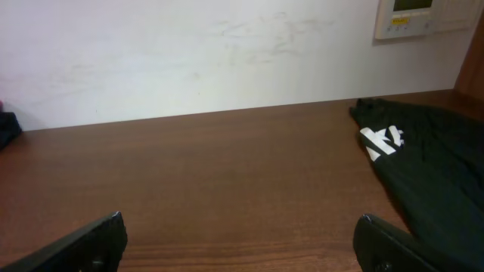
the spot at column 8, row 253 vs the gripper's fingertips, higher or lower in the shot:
lower
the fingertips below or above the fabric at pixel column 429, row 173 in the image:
below
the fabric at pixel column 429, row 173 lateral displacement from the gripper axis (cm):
right: 27.3
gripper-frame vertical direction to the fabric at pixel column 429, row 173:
down
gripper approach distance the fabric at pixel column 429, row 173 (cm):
22.8
